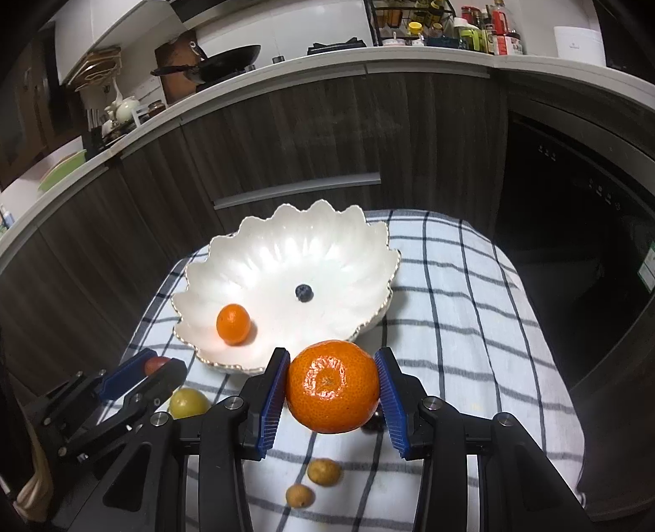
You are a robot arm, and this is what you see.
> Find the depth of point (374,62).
The depth is 517 mm.
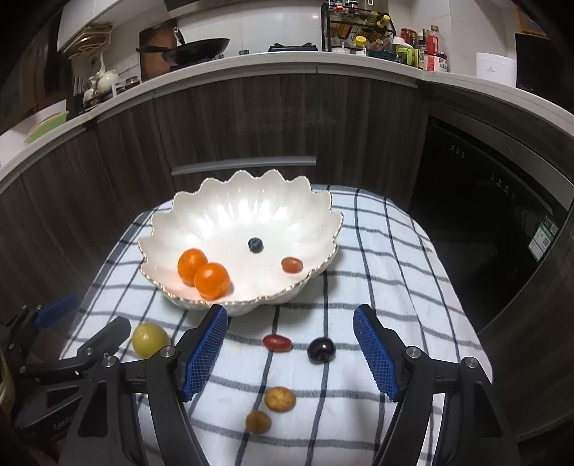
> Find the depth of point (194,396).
The depth is 174 mm.
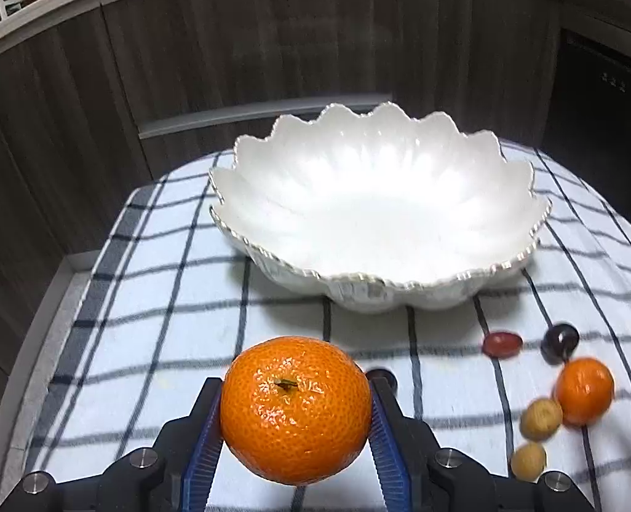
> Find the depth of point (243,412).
The depth is 90 mm.
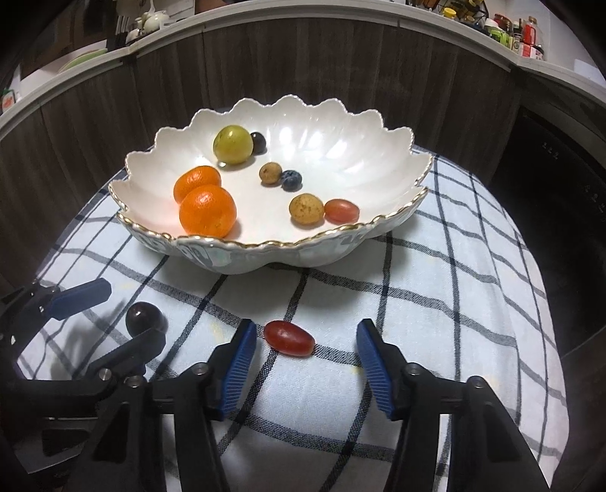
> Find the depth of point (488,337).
The depth is 125 mm.
